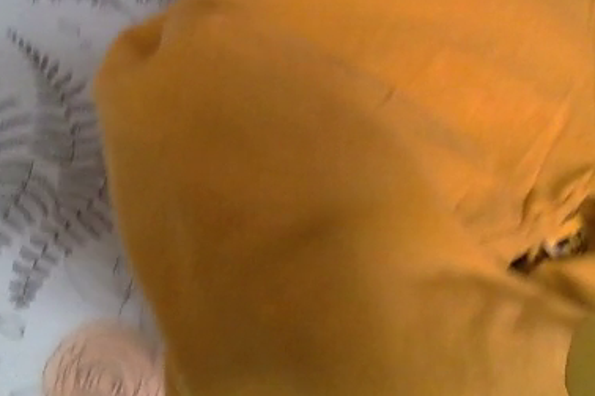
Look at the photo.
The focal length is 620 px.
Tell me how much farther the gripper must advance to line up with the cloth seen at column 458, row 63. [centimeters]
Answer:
Around 16 centimeters
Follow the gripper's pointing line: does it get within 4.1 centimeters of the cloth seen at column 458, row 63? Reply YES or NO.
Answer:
NO
